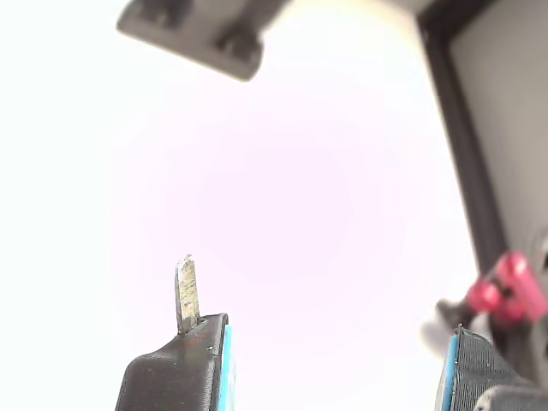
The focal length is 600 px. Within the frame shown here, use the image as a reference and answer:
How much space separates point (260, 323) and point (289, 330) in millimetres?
22

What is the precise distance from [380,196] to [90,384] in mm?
308

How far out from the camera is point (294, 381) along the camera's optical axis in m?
0.36

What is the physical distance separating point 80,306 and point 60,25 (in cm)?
23.6

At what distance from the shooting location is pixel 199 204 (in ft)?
1.31

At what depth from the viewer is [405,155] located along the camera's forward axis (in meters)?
0.56

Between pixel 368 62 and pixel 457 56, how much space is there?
169 millimetres

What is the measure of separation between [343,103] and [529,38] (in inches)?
10.05

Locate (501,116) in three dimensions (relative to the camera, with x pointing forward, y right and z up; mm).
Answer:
(637, 254, 120)

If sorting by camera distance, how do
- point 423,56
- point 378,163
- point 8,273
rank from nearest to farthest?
point 8,273 → point 378,163 → point 423,56

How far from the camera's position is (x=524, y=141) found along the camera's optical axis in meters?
0.60

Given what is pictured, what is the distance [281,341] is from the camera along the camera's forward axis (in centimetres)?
37.4

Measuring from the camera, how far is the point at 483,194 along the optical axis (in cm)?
60.8

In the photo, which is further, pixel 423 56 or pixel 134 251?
pixel 423 56

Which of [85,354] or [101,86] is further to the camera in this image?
[101,86]

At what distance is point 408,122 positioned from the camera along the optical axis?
602 mm

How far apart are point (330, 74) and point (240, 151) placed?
0.566ft

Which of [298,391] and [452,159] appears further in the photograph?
[452,159]

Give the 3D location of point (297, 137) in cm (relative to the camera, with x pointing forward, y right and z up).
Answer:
(49.3, 1.2, 6.8)

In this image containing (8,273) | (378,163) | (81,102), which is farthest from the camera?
(378,163)

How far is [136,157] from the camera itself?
391mm

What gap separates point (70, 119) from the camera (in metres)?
0.38

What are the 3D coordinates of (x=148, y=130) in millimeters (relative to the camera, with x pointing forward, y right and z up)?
(409, -96, 63)
